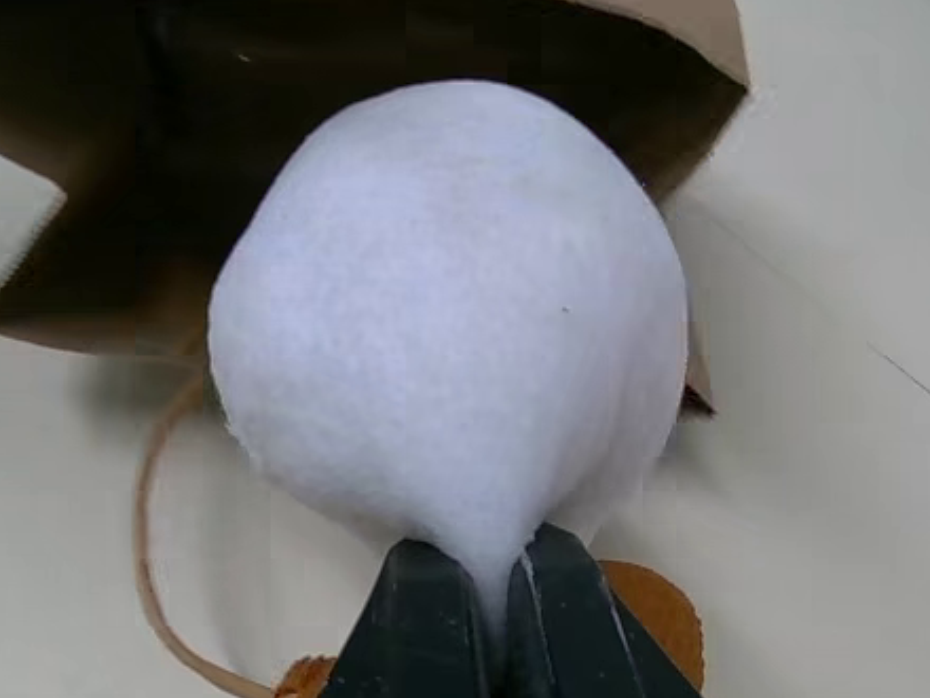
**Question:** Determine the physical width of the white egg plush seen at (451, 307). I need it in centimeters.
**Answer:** Roughly 6.3 cm.

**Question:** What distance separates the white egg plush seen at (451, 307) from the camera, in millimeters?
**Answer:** Roughly 88 mm.

